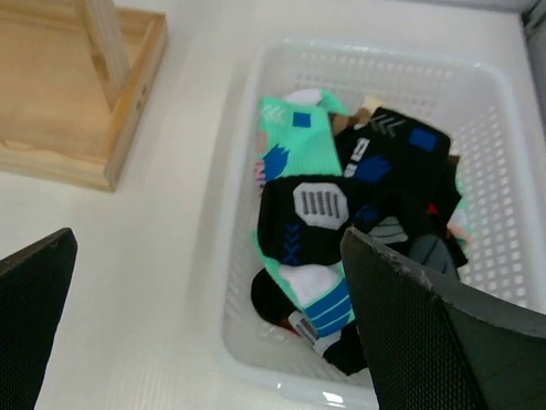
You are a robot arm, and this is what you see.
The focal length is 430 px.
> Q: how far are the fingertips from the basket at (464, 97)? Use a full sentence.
From the fingertips, the distance to the basket at (464, 97) comes to 43.0 centimetres.
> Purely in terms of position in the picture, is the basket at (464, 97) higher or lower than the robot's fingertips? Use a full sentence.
The basket at (464, 97) is higher in the picture.
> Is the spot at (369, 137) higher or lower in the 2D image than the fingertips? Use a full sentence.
The spot at (369, 137) is higher in the 2D image.
